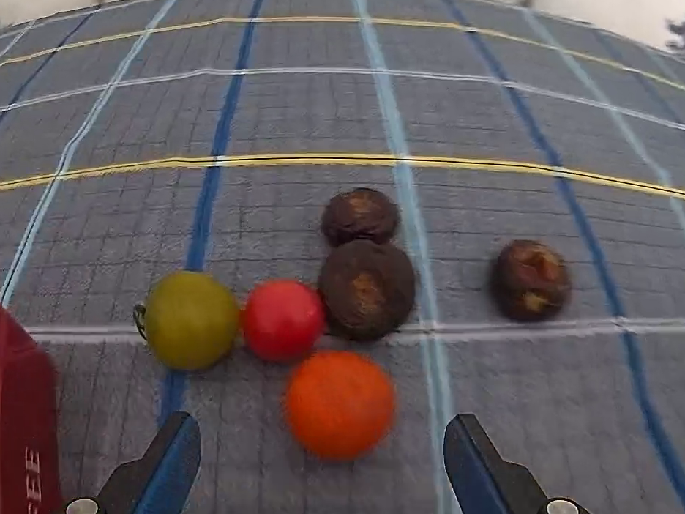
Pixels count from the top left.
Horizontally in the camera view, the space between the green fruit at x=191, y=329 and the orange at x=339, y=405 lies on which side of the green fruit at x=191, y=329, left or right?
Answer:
right
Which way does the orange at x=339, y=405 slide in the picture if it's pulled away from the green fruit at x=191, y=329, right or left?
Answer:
right
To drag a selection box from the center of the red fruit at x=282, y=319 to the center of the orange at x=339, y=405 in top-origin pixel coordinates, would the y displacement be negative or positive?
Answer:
positive
